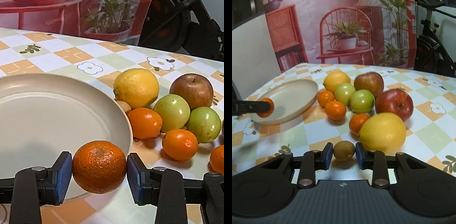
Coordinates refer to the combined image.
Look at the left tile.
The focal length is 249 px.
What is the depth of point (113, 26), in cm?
124.0
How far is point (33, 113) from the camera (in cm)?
28.8
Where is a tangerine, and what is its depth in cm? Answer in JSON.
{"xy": [99, 165], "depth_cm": 14.7}
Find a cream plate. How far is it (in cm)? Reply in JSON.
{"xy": [23, 120], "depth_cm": 27.6}
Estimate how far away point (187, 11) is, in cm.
127.9
